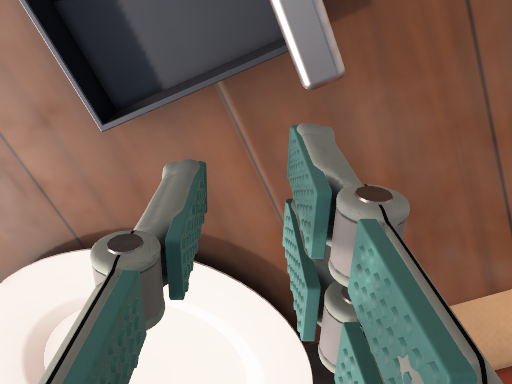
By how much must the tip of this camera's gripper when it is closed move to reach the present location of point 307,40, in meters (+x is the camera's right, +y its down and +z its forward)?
(0.017, -0.047, -0.012)

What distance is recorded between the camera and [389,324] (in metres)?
0.069

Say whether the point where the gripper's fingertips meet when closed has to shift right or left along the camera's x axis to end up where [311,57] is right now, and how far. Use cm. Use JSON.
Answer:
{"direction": "right", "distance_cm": 1.8}

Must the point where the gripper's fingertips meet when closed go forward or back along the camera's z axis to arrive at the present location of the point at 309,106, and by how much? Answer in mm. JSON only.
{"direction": "forward", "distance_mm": 148}

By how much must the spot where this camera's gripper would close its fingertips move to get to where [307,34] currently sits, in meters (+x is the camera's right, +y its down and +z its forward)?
(0.017, -0.048, -0.013)

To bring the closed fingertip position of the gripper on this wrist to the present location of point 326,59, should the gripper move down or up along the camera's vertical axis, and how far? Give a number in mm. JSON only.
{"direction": "up", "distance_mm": 43}

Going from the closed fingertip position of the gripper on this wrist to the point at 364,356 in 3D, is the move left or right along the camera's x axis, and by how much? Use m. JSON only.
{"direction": "right", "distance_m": 0.024}

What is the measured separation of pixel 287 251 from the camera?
14.4 centimetres

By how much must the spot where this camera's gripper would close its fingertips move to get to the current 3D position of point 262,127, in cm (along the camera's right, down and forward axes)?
(0.7, -4.8, 15.5)

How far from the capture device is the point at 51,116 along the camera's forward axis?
28.7 centimetres

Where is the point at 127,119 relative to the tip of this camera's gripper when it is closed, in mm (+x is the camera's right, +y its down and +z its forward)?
(-72, -48, 125)

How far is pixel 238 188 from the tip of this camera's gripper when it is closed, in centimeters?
17.8

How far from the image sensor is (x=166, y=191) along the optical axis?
12.1cm

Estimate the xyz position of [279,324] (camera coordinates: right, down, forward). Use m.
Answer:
(0.019, 0.105, 0.347)

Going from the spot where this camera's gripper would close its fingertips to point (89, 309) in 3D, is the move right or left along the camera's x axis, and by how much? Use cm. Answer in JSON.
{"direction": "left", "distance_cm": 2.7}

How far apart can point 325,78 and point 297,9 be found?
0.78 inches

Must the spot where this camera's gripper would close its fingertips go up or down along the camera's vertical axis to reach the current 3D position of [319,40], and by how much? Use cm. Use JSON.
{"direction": "up", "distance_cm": 4.7}

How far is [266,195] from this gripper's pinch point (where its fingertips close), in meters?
0.179
